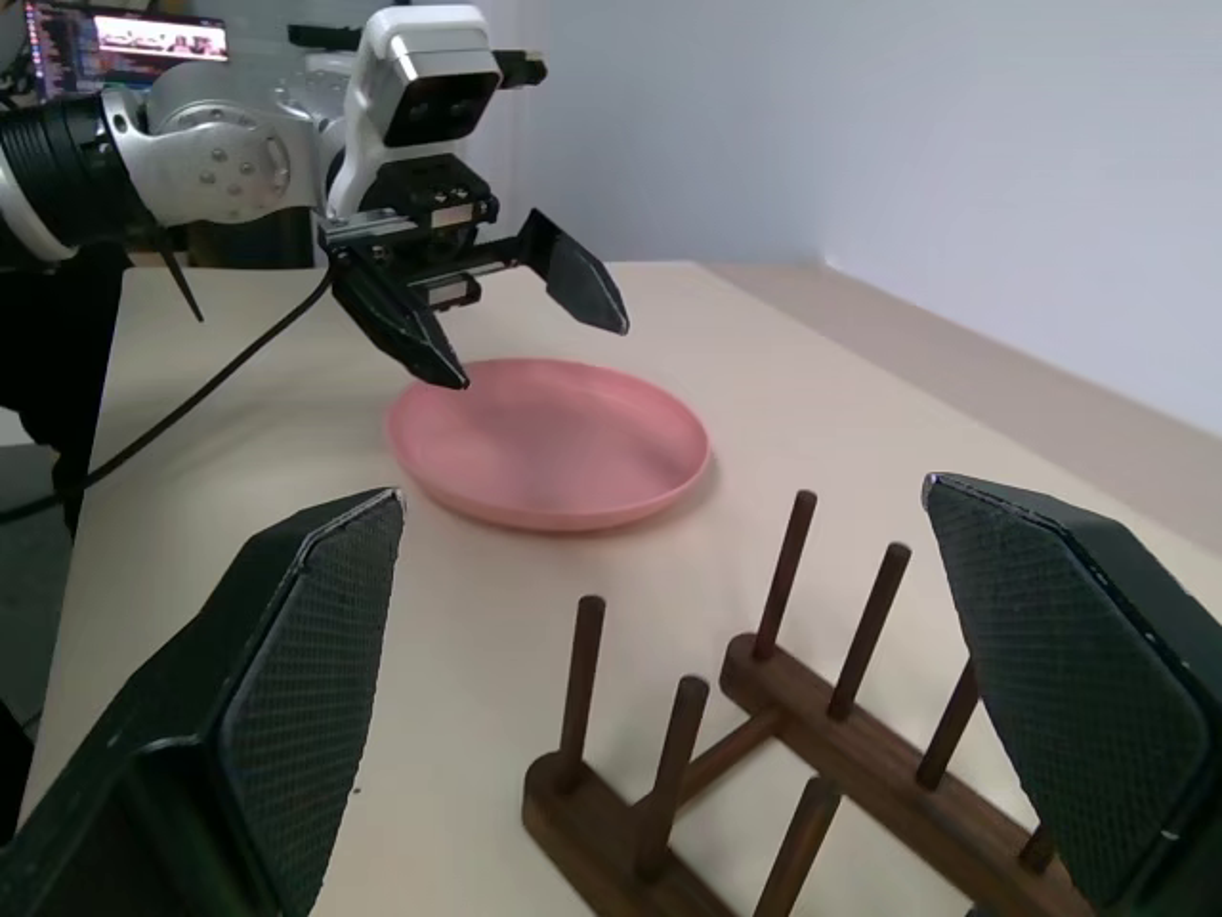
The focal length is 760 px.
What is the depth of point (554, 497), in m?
0.40
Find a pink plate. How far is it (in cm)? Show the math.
Pixel: (556, 449)
Edges: (392, 446), (711, 446)
Apparent size = 711 - 392 = 319 px
Actual size ~ 18.0 cm
Depth = focal length * actual size / apparent size = 760 * 18.0 / 319 = 42.9 cm
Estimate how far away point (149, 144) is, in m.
0.32
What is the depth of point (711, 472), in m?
0.46
